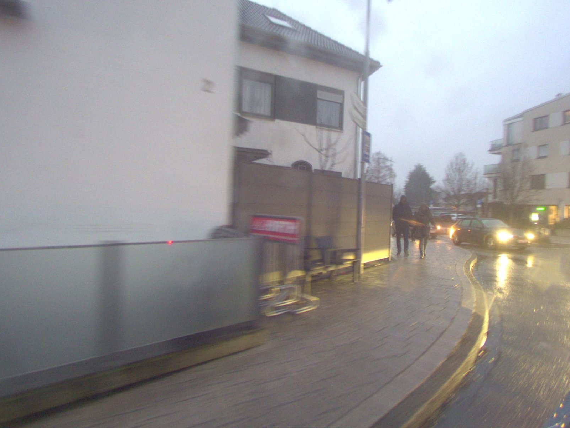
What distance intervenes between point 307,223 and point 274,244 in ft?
5.92

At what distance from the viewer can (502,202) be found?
117ft

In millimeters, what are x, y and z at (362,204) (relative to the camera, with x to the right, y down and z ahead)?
(1637, -192, 7350)

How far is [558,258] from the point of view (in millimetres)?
12247

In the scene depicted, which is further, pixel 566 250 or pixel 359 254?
pixel 566 250

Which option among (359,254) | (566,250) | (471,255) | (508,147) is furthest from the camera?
(508,147)

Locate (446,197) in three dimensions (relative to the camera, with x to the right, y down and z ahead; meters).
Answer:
(18.67, -1.84, 39.84)

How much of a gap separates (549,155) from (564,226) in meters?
12.1

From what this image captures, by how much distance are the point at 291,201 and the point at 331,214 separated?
1.27 meters

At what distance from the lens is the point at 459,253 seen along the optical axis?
37.9 feet

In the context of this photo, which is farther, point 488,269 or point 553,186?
point 553,186

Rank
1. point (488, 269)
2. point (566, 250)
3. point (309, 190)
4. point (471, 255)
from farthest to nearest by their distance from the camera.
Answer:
point (566, 250) > point (471, 255) > point (488, 269) > point (309, 190)

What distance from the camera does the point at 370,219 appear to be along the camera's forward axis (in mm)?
8333

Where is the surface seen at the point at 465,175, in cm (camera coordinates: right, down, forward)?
(2145, -439, 4107)

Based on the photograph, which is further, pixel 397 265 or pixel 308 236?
pixel 397 265

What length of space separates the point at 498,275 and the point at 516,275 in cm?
42

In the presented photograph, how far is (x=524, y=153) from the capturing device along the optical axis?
1529 inches

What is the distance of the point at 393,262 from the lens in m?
8.72

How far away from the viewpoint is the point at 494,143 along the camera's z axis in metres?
43.6

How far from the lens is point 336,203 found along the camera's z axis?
7285 mm

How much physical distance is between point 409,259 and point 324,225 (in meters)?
3.75

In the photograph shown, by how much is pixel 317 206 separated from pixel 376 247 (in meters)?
2.62

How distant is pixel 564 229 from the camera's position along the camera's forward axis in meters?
27.5
